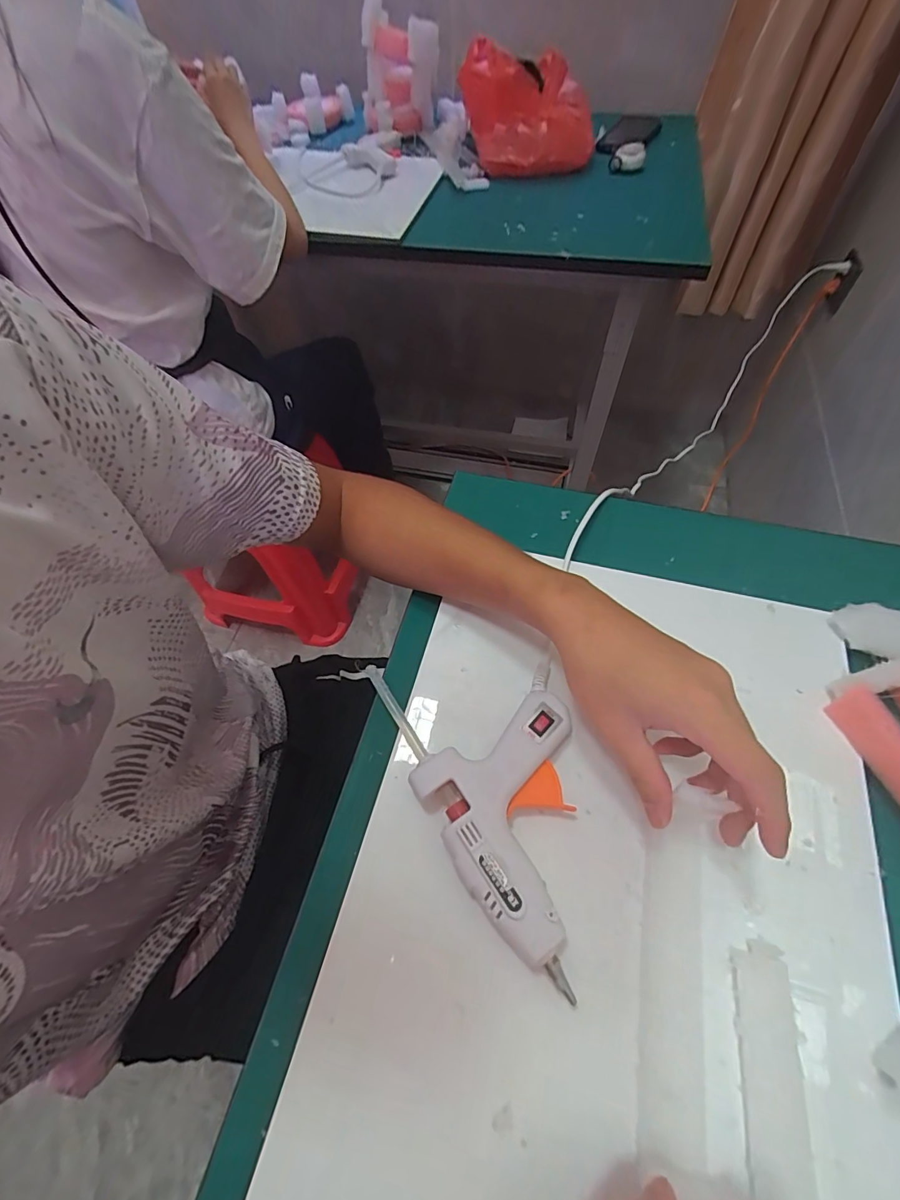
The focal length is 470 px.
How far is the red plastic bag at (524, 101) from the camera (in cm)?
77.9
